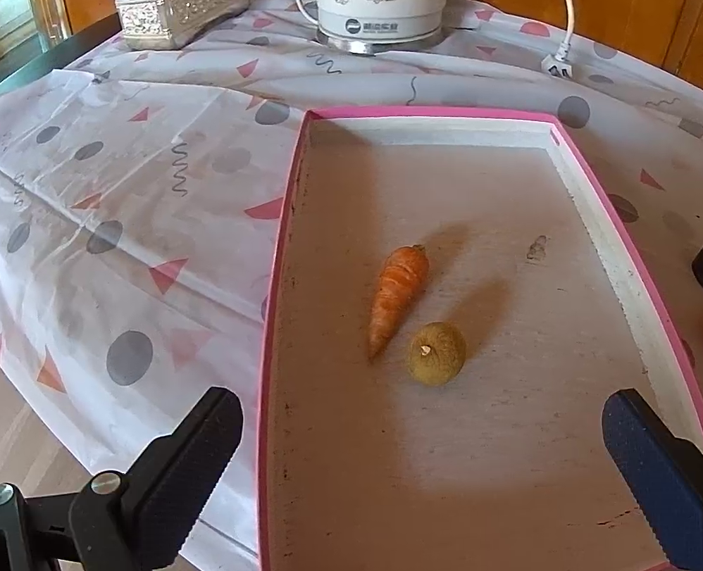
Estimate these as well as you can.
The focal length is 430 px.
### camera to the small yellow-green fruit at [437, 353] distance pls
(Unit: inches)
about 7.1 inches

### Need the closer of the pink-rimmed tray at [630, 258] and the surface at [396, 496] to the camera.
the surface at [396, 496]

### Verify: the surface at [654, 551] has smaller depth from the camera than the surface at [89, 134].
yes

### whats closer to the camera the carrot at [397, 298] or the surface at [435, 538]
the surface at [435, 538]

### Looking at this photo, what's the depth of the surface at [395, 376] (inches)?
about 7.8 inches

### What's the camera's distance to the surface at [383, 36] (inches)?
about 16.2 inches

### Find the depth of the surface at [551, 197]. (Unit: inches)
about 10.6 inches

